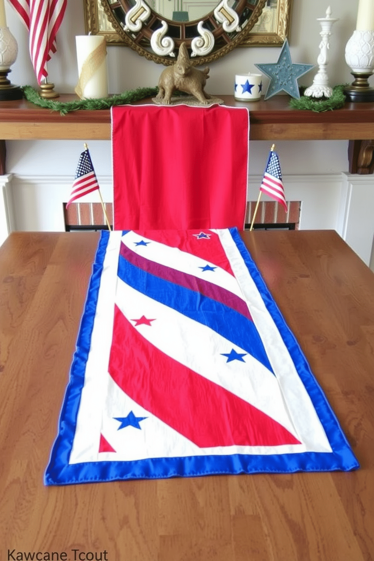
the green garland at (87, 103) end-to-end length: 1 ft
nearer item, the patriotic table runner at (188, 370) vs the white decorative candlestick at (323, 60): the patriotic table runner
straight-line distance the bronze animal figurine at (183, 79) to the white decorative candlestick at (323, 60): 1 ft
